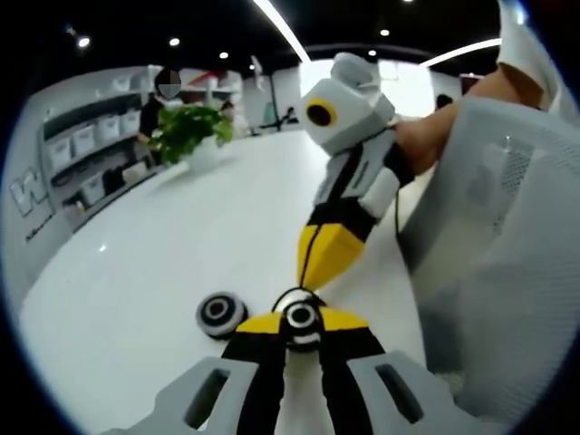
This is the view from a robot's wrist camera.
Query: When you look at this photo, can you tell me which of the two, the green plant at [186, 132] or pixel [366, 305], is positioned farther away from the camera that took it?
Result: That's the green plant at [186, 132].
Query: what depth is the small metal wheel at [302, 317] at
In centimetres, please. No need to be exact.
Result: The depth is 12 cm.
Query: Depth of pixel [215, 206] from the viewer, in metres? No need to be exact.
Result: 0.35 m from the camera.
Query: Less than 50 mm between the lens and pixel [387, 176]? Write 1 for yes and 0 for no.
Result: 0
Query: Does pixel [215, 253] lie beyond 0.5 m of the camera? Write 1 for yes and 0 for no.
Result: 0
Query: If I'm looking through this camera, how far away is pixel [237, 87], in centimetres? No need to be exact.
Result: Around 355 cm.
